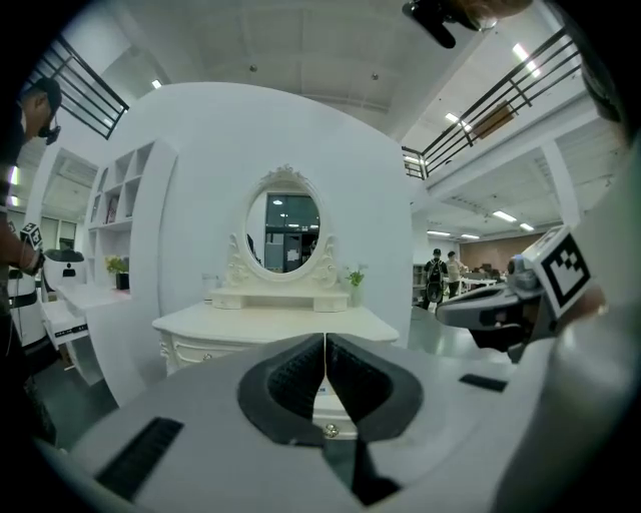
1. At what distance from the camera does the table near x=280, y=326 appear?
[A] 0.164 m [B] 0.089 m [C] 0.302 m [D] 0.554 m
D
2. Let me know the depth of the spot at x=436, y=337.
[A] 1.658 m [B] 3.090 m [C] 0.889 m [D] 0.477 m
A
3. Say the depth of the spot at x=272, y=299.
[A] 1.635 m [B] 6.781 m [C] 3.330 m [D] 0.803 m
D
4. What's the camera's distance to the spot at x=271, y=183?
[A] 0.531 m [B] 0.862 m [C] 1.399 m [D] 2.270 m
B
5. Is it the case that the spot at x=291, y=295 is closer to the camera than the spot at x=383, y=229?
[A] No [B] Yes
B
